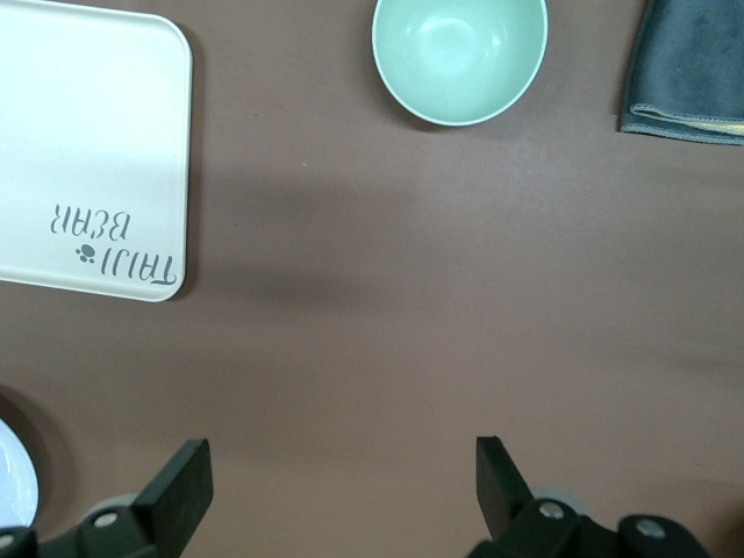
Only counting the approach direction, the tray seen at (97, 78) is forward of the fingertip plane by 285 mm.
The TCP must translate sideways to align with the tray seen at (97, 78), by 248 mm left.
